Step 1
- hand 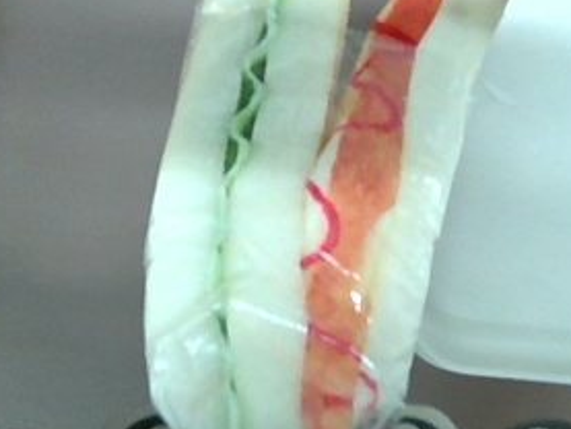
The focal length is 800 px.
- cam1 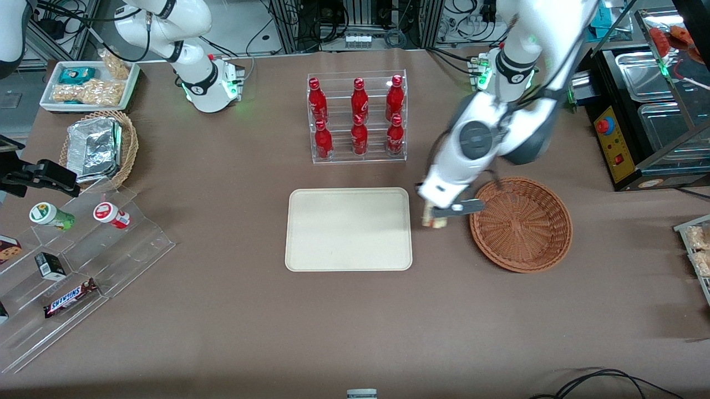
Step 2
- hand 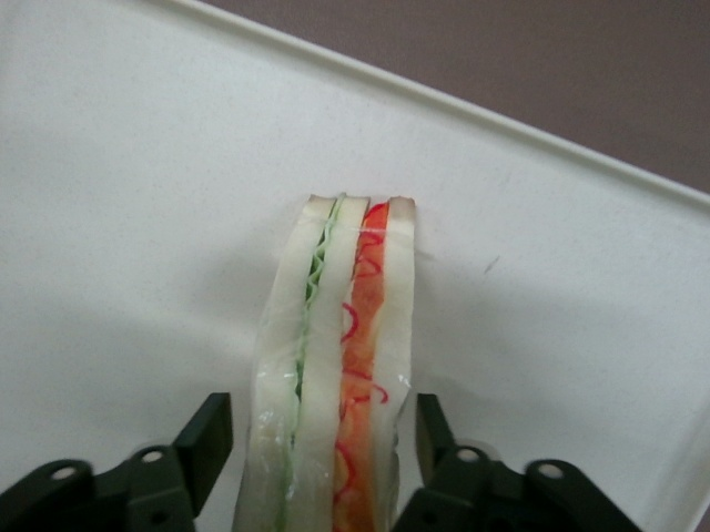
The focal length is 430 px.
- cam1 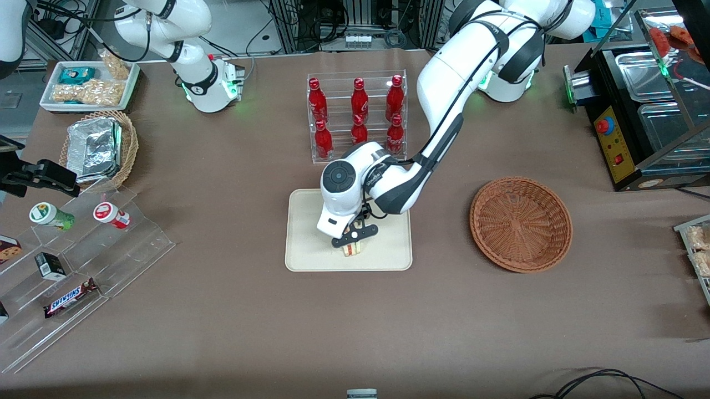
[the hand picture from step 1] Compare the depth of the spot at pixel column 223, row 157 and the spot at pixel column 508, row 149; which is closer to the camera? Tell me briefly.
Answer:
The spot at pixel column 223, row 157 is closer.
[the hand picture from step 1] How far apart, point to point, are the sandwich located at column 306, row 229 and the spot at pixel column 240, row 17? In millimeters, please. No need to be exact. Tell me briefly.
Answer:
I'd say 33 millimetres.
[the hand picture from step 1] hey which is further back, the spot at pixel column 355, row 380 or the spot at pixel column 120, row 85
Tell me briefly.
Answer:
The spot at pixel column 120, row 85 sits farther back.
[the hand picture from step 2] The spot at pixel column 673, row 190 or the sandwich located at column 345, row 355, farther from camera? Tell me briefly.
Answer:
I think the spot at pixel column 673, row 190.
